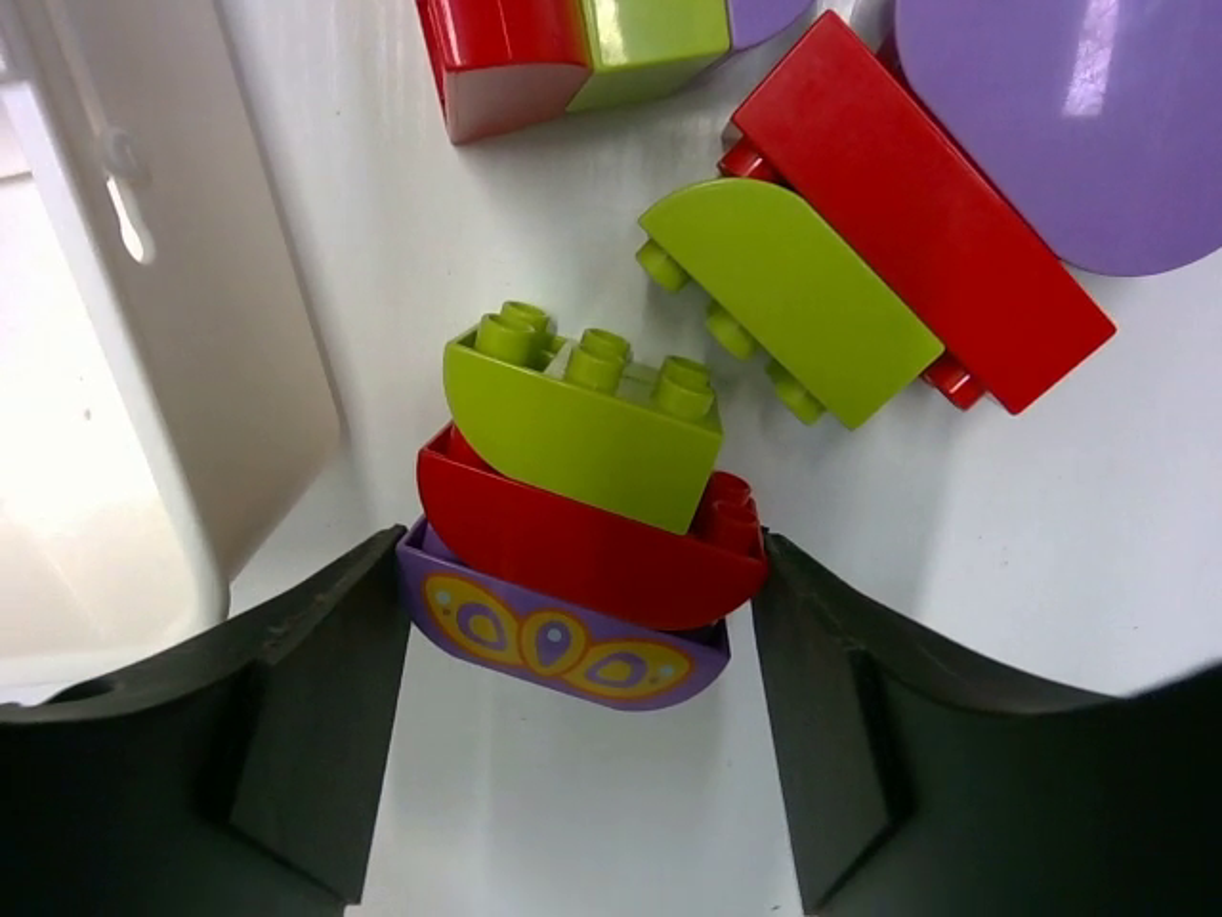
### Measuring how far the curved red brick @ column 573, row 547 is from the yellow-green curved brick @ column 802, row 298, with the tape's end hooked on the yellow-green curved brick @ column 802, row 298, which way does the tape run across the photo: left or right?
left

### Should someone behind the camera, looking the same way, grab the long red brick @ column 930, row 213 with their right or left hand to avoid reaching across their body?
right

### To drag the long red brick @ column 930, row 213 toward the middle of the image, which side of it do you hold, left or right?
left

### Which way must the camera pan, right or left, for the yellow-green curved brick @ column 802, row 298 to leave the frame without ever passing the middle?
left

